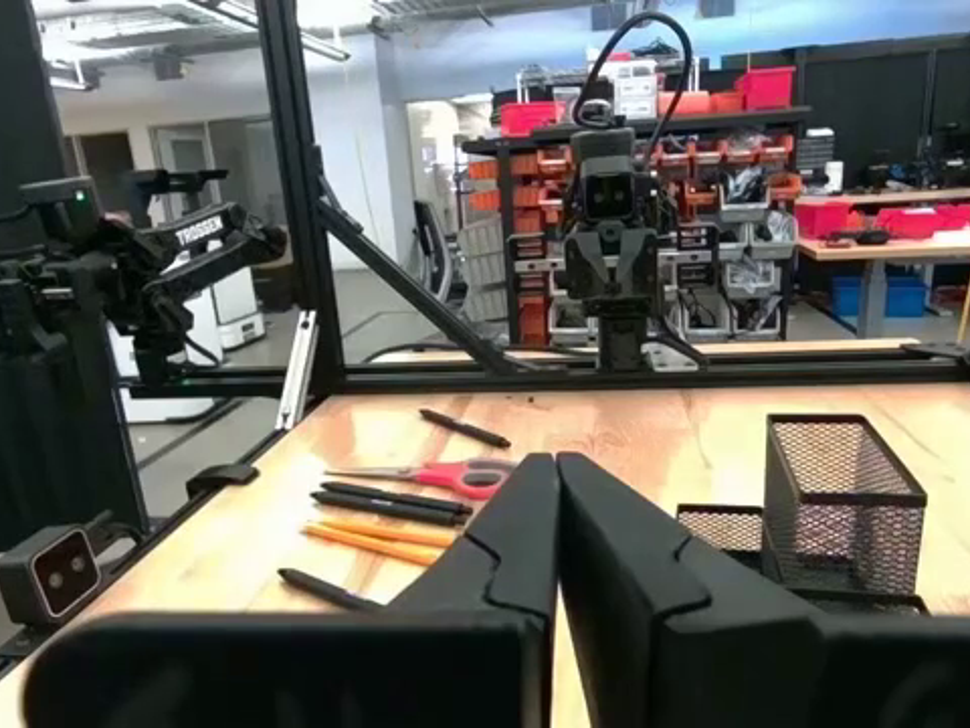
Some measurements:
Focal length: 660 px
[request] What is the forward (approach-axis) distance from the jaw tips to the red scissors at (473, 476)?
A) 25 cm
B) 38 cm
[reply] B
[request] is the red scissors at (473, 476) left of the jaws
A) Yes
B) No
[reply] A
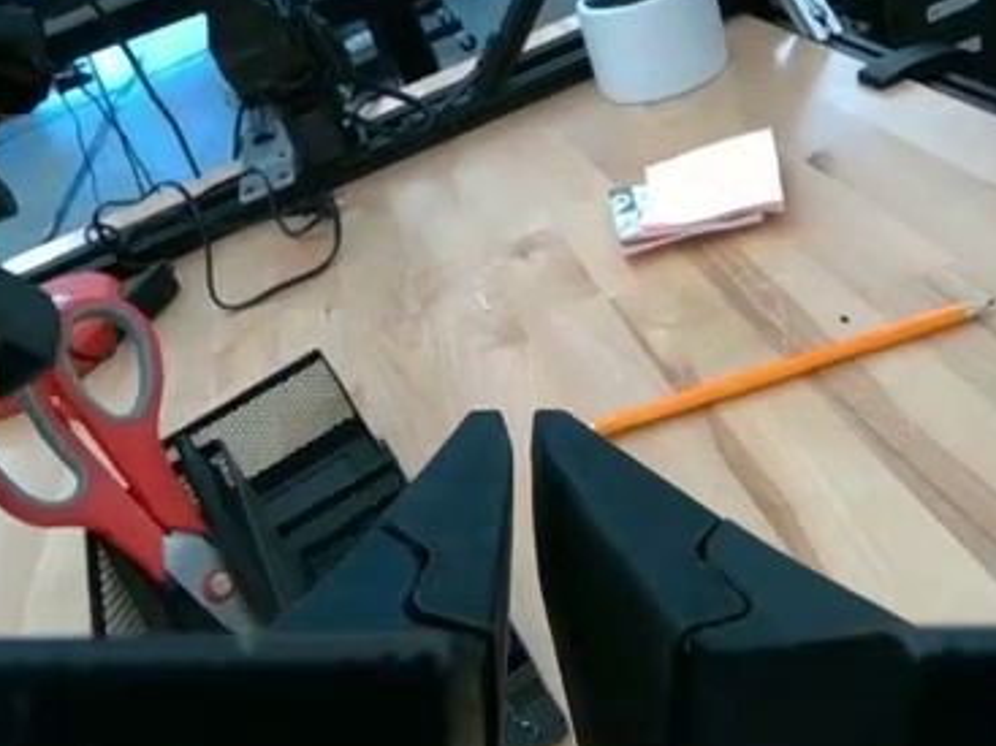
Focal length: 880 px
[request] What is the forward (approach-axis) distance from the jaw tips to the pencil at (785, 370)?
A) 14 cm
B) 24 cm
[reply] B
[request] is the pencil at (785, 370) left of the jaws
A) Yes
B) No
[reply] B
